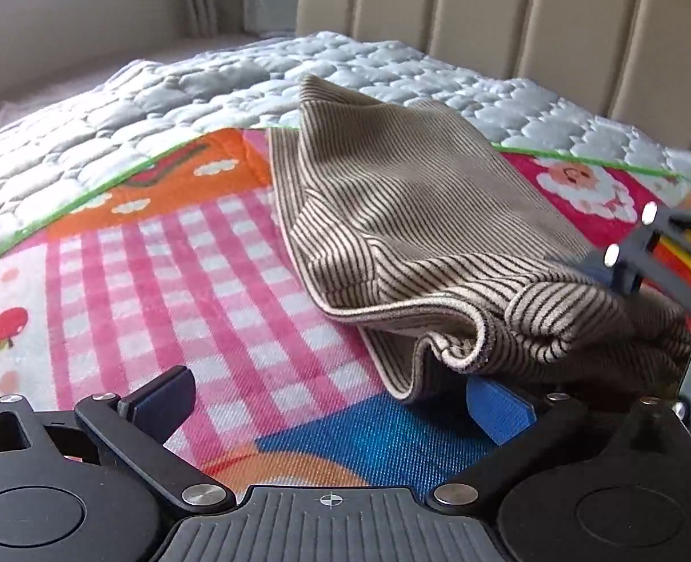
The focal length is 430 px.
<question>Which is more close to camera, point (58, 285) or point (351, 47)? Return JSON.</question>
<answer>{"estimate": "point (58, 285)"}</answer>
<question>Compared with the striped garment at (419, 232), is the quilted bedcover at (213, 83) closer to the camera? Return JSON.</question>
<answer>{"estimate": false}</answer>
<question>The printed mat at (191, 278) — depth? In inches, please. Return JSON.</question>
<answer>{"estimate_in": 9.6}</answer>
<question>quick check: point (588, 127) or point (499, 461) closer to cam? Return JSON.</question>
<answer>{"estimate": "point (499, 461)"}</answer>
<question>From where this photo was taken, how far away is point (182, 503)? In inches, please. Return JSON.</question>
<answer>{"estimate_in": 2.3}</answer>
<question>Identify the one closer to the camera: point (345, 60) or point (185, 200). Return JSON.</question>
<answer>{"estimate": "point (185, 200)"}</answer>
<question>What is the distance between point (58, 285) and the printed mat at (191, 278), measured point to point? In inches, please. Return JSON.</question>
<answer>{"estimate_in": 3.5}</answer>
